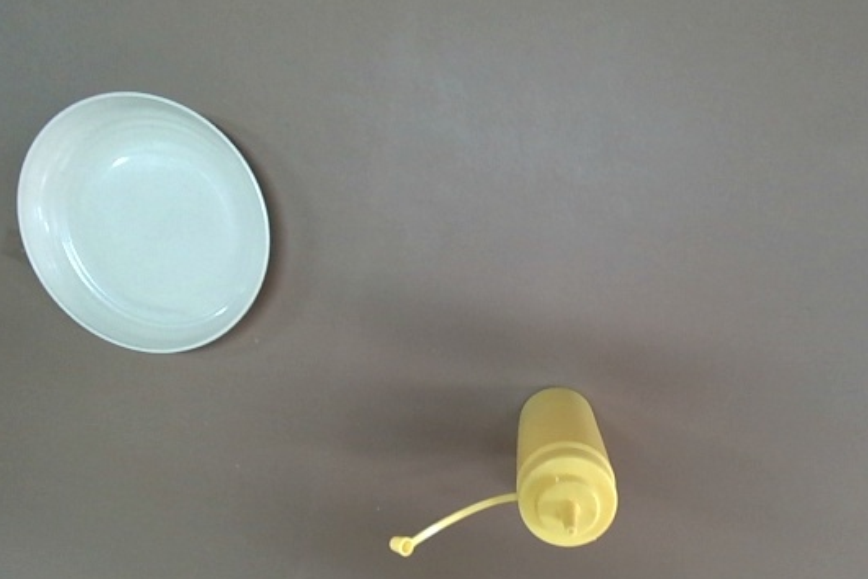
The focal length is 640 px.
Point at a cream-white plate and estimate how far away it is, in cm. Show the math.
Pixel: (141, 211)
Opposite edges: (143, 94), (143, 350)
Apparent size = 350 − 94 = 256 px
Real size ≈ 20.0 cm
Depth = focal length × real size / apparent size = 640 × 20.0 / 256 = 50.0 cm
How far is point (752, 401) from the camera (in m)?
0.544
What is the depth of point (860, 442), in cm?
55.1
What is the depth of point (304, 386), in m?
0.549
